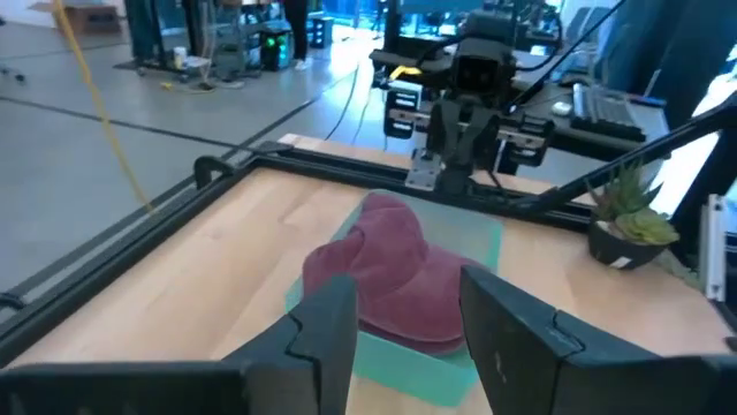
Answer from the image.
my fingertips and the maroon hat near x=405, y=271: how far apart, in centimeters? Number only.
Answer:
27.4
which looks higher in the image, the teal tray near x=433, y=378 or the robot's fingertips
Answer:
the robot's fingertips
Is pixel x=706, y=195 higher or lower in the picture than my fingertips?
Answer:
higher
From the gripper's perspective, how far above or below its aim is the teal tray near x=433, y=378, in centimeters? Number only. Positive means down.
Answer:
+18.7
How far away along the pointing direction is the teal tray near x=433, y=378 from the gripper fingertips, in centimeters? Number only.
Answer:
15.3
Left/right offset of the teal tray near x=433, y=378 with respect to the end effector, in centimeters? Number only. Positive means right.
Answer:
+4.2
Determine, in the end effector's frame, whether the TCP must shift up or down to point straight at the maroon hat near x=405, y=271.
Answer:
down
